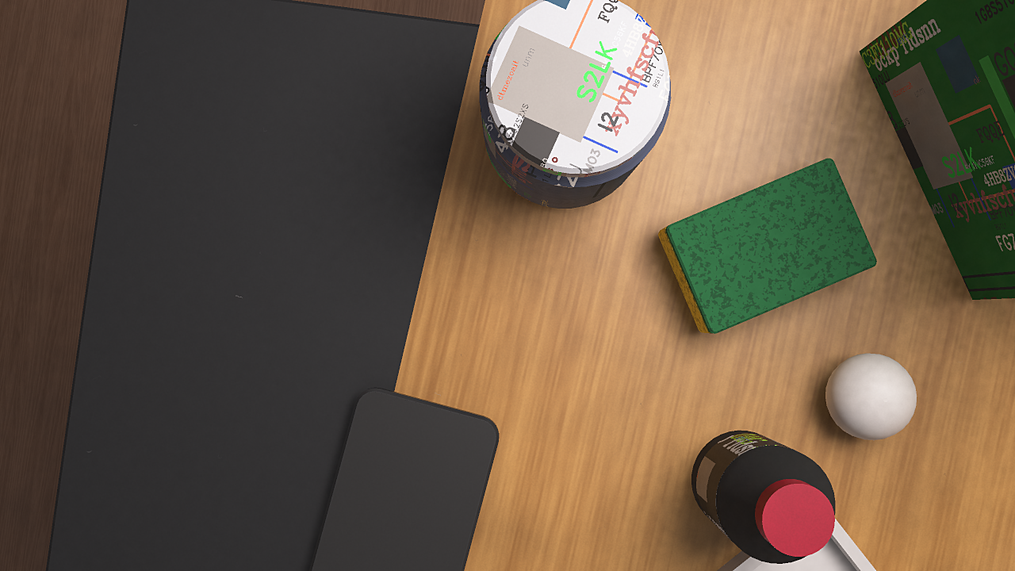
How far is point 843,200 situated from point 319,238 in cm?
26.4

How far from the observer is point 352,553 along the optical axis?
0.546 meters

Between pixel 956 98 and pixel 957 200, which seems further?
pixel 957 200

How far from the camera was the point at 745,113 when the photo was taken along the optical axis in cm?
56.1

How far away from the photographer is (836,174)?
1.730 ft

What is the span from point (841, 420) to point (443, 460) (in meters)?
0.198

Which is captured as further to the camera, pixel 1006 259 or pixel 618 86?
pixel 1006 259

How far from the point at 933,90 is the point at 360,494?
1.109ft

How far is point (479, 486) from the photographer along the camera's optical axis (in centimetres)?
54.7

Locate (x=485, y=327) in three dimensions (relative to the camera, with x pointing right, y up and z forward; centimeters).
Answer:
(-1.1, -2.2, 55.8)

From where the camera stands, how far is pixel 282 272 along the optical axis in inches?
22.01

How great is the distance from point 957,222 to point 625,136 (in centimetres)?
20.0

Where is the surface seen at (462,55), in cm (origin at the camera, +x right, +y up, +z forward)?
(-2.3, 11.9, 56.3)

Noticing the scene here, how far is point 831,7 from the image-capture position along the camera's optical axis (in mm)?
563

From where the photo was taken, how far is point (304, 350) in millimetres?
558

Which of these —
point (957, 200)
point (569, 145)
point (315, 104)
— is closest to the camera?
point (569, 145)

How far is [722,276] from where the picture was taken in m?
0.526
